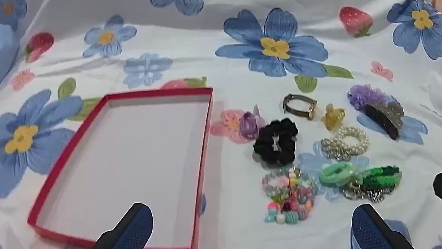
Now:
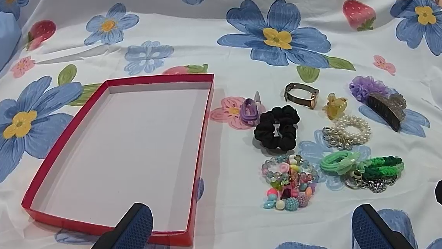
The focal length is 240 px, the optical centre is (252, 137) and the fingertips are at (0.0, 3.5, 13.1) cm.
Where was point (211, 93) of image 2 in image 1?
[211, 106]
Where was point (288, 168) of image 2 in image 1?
[287, 182]
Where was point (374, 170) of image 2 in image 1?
[373, 181]
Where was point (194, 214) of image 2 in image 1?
[197, 229]
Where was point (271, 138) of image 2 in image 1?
[270, 152]
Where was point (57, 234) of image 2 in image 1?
out of view
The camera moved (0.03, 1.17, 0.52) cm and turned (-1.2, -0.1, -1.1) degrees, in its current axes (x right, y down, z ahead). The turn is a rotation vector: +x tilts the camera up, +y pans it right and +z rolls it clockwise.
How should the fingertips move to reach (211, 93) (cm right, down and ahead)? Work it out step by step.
Same point in image 1: (211, 106)
Lens distortion: small
Corrected for the turn = (211, 106) rotated by (1.2, 0.1, 1.1) degrees = (212, 100)
Parallax in y = 100 − 93 = 7 px, too small to triangulate
Estimated depth ≈ 36.9 cm
Right of the camera ≈ -6.4 cm
Down from the camera ≈ -7.0 cm
From the fingertips = (right, down, depth) − fingertips = (-6.4, -7.0, 36.9) − (0.0, 3.5, 13.1) = (-6.4, -10.5, 23.8) cm
Is that point where the fingertips would close? no
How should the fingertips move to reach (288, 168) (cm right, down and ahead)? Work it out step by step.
Same point in image 1: (287, 182)
Lens distortion: small
Corrected for the turn = (287, 182) rotated by (1.2, 0.1, 1.1) degrees = (286, 177)
Parallax in y = 177 − 168 = 9 px, too small to triangulate
Estimated depth ≈ 26.3 cm
Right of the camera = (x − centre x) × depth ÷ focal length = (288 − 252) × 26.3 ÷ 240 = 3.9 cm
Down from the camera = (y − centre y) × depth ÷ focal length = (168 − 137) × 26.3 ÷ 240 = 3.4 cm
From the fingertips = (right, down, depth) − fingertips = (3.9, 3.4, 26.3) − (0.0, 3.5, 13.1) = (3.9, -0.1, 13.2) cm
Is that point where the fingertips would close? no
